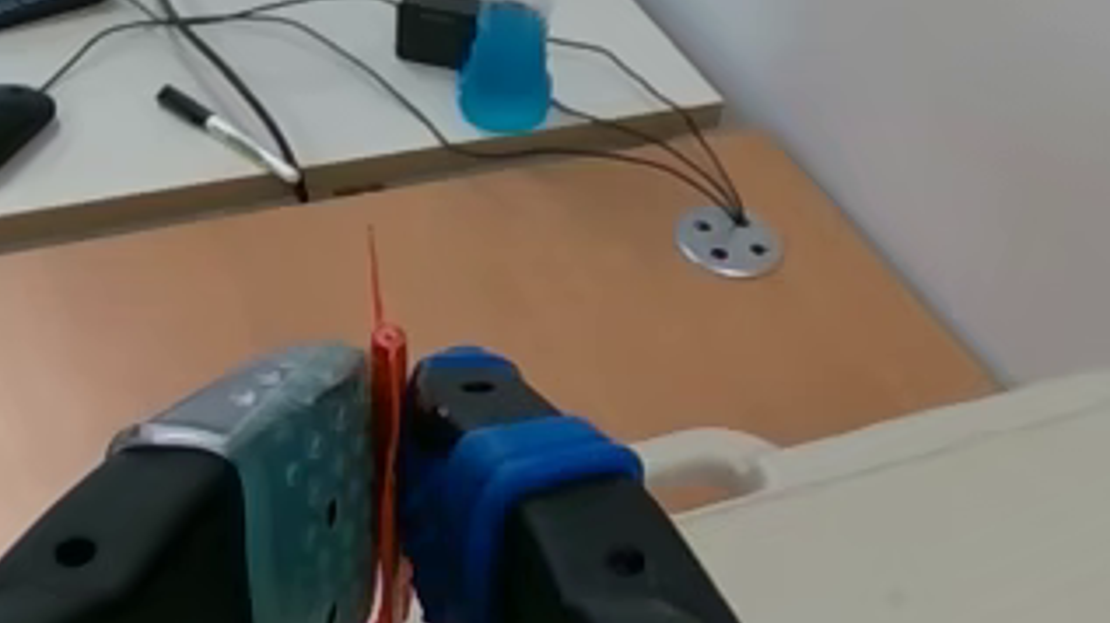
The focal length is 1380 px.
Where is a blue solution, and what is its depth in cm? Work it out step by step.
Pixel: (509, 75)
Edge pixels: (505, 5), (505, 131)
Span in the image = 131 - 5 = 126 px
Real span ≈ 9.1 cm
Depth = focal length * real span / span in the image = 1380 * 9.1 / 126 = 99.7 cm
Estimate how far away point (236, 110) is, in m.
0.983
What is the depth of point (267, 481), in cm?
10.7
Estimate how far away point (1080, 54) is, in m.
0.773
